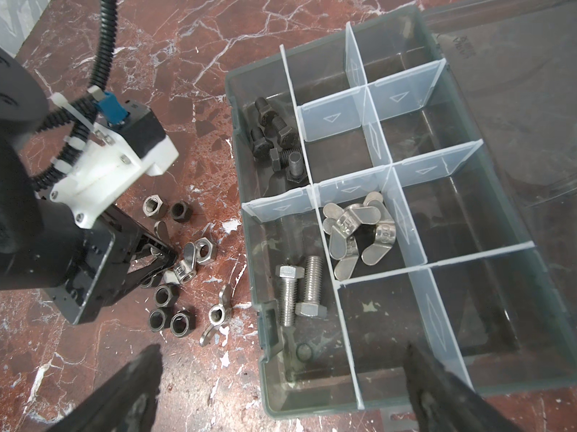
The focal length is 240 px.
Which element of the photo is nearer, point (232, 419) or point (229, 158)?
point (232, 419)

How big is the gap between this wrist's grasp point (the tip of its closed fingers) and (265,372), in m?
0.103

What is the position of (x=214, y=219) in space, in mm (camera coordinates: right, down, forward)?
(-84, 4, 272)

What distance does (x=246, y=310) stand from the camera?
0.785 feet

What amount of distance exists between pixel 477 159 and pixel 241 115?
21.3 centimetres

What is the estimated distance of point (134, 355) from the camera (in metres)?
0.248

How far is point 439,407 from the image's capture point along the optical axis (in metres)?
0.075

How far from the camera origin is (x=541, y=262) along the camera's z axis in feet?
0.537

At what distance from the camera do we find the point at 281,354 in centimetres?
21.5

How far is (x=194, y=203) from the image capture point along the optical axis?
0.928 feet

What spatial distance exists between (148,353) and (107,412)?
0.023m

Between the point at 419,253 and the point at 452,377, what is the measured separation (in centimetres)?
11.0

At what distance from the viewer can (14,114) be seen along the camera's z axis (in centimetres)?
9.9

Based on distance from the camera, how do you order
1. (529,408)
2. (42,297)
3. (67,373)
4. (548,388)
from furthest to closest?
(42,297)
(67,373)
(529,408)
(548,388)

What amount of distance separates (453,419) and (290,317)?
6.08 inches

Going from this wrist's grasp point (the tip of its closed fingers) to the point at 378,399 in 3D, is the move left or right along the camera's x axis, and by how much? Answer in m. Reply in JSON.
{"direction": "right", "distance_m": 0.063}

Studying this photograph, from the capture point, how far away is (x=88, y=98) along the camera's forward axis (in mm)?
154

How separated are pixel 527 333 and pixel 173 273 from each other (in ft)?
1.017

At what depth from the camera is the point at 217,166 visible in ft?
0.950

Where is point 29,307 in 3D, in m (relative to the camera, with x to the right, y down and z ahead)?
(-0.320, 0.107, 0.288)

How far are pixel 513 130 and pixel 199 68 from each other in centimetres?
36.9

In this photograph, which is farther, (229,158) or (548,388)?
(229,158)

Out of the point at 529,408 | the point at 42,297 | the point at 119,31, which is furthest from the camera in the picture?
the point at 119,31

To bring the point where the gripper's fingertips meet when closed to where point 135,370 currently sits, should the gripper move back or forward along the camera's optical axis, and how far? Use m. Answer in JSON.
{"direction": "back", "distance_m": 0.017}

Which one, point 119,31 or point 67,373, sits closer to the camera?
point 67,373

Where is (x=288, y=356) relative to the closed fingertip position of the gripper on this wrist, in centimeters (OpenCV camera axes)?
(0.4, 6.8, 12.6)

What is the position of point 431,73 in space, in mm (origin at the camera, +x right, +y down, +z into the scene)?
(121, -114, 213)
